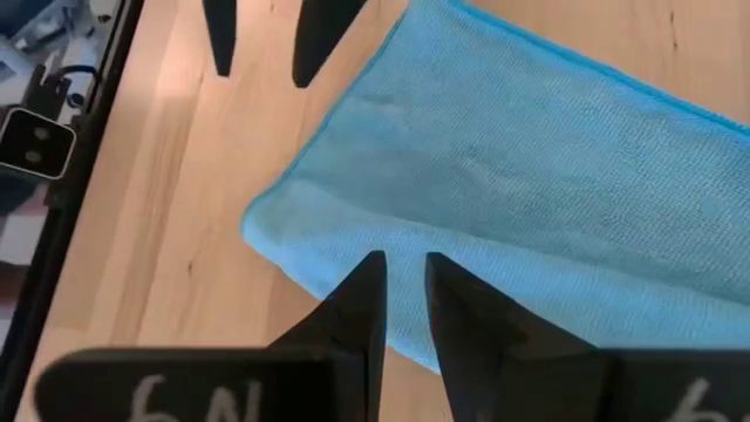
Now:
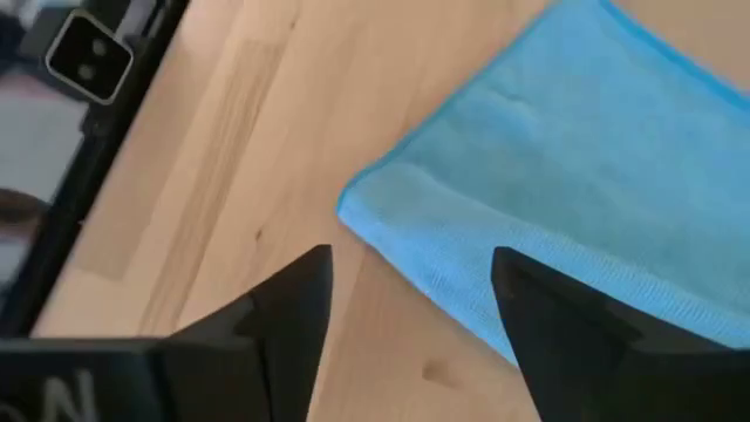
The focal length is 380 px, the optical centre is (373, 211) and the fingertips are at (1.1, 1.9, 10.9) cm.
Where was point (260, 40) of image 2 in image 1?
[177, 98]
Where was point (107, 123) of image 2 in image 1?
[64, 195]
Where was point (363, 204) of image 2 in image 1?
[260, 226]
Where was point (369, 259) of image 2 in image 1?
[277, 278]
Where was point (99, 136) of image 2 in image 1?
[60, 206]
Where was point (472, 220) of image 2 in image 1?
[353, 223]
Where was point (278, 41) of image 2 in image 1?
[192, 94]
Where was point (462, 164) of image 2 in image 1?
[344, 172]
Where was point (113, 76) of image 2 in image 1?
[60, 155]
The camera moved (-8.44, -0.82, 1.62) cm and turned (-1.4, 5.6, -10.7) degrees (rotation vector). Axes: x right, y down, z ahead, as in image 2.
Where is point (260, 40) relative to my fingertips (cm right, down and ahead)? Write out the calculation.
Match in image 1: (177, 98)
Lens distortion: small
Corrected for the turn = (177, 98) rotated by (1.4, -5.6, 10.7) degrees = (153, 41)
Parallax in x = 153 - 260 = -107 px
Pixels from centre = 153 - 373 = -220 px
Depth = (focal length * move right - pixels from centre * move ahead) / parallax = (380 * (-8.44) - (-220) * 1.62) / (-107) = (-3207.2 - (-356.4)) / (-107) = -2850.8 / (-107) = 26.6 cm
Right of the camera ~ -8.0 cm
Down from the camera ~ -12.1 cm
From the fingertips = (right, down, depth) - fingertips = (-8.0, -12.1, 26.6) - (1.1, 1.9, 10.9) = (-9.1, -14.0, 15.7) cm
Between the fingers? no
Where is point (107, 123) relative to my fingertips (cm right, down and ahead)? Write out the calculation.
Match in image 1: (64, 195)
Lens distortion: small
Corrected for the turn = (64, 195) rotated by (1.4, -5.6, 10.7) degrees = (6, 118)
Parallax in x = 6 - 107 = -101 px
Pixels from centre = 6 - 373 = -367 px
Depth = (focal length * move right - pixels from centre * move ahead) / parallax = (380 * (-8.44) - (-367) * 1.62) / (-101) = (-3207.2 - (-594.54)) / (-101) = -2612.66 / (-101) = 25.9 cm
Right of the camera ~ -18.4 cm
Down from the camera ~ -6.1 cm
From the fingertips = (right, down, depth) - fingertips = (-18.4, -6.1, 25.9) - (1.1, 1.9, 10.9) = (-19.5, -8.0, 15.0) cm
Between the fingers? no
